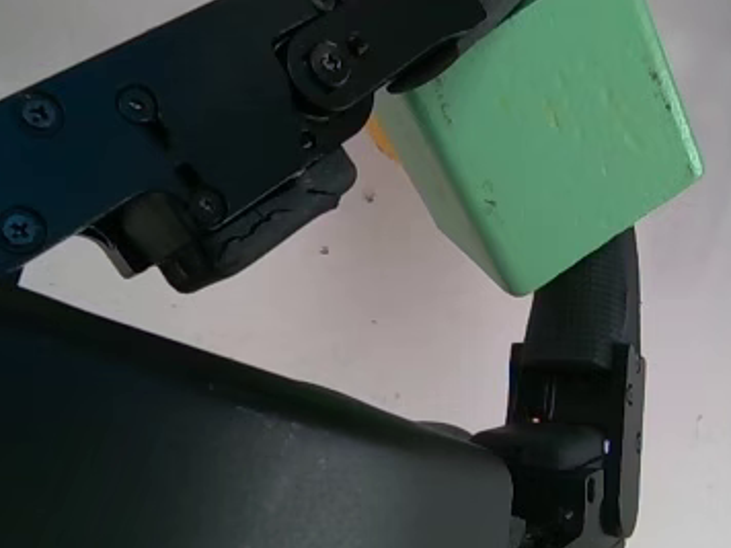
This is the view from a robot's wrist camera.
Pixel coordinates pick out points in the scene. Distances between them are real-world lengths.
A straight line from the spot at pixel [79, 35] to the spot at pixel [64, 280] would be 79 mm long.
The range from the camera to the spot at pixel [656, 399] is 378 mm.
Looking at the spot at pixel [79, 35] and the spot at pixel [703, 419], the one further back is the spot at pixel [703, 419].
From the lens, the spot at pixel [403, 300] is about 316 mm away.
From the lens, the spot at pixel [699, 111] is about 323 mm away.
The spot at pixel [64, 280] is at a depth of 276 mm.
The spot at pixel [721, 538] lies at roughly 434 mm from the camera.
